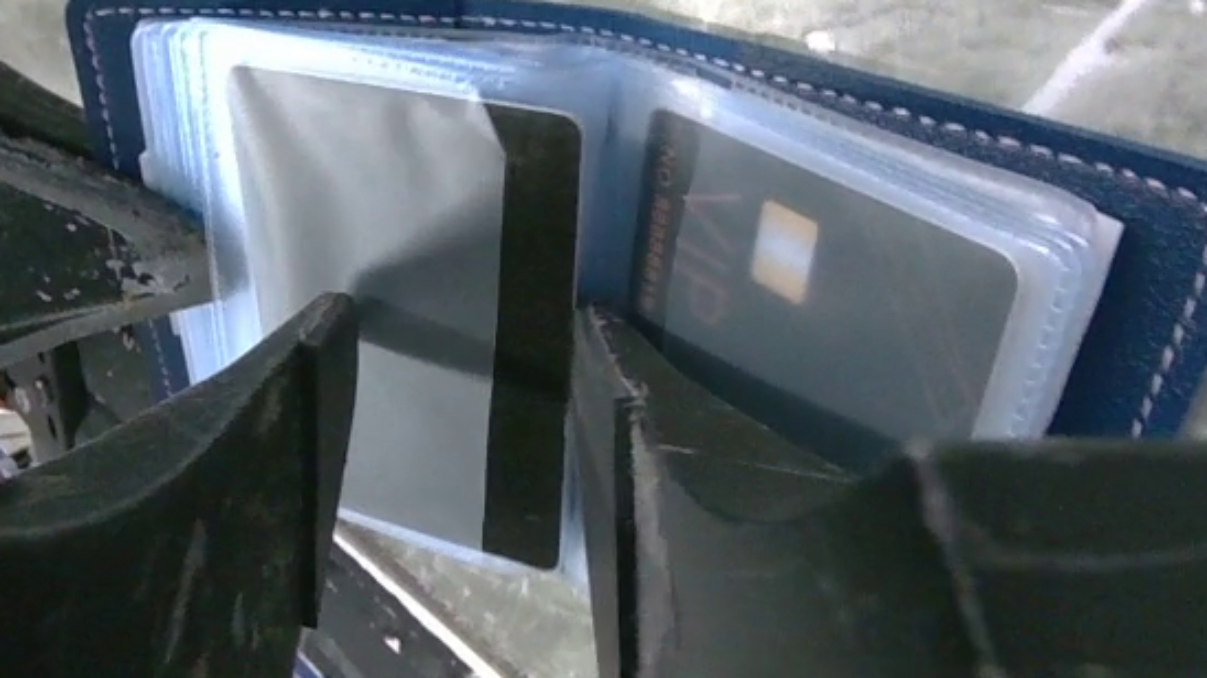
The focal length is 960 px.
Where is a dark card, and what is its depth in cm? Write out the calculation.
Location: (822, 304)
Edges: (638, 235), (986, 386)
Apparent size = √((986 - 638)² + (386 - 235)²) = 379 px
True size ≈ 4.7 cm
Depth = focal length · true size / apparent size = 960 · 4.7 / 379 = 11.9 cm
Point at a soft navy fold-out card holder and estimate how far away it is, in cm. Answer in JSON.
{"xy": [1186, 205], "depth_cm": 9.3}
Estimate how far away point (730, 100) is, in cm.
11.9
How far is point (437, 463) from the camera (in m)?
0.158
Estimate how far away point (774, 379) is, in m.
0.120
